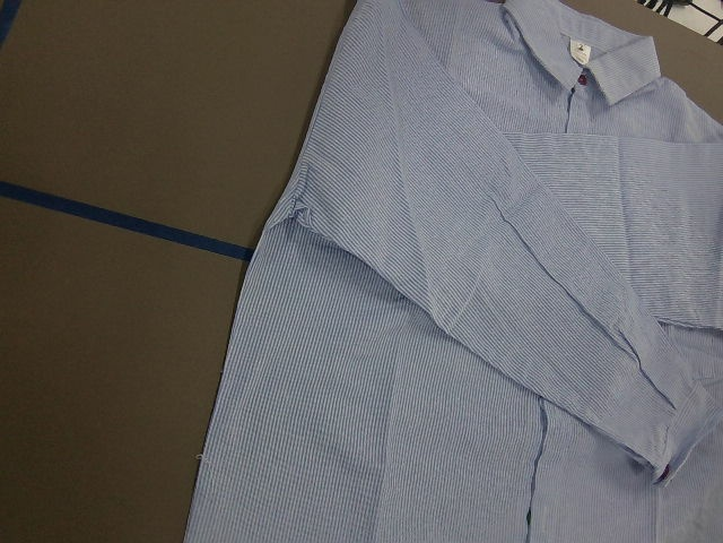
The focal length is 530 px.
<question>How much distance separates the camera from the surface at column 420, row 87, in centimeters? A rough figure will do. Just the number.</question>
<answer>47</answer>
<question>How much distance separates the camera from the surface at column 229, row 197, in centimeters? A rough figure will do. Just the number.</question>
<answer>40</answer>
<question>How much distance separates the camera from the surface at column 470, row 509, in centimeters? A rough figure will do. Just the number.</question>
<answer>41</answer>
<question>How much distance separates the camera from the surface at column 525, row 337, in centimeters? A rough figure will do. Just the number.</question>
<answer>45</answer>
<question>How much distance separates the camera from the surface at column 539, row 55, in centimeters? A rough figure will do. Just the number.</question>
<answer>51</answer>
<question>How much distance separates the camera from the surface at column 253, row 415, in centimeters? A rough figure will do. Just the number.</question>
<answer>37</answer>
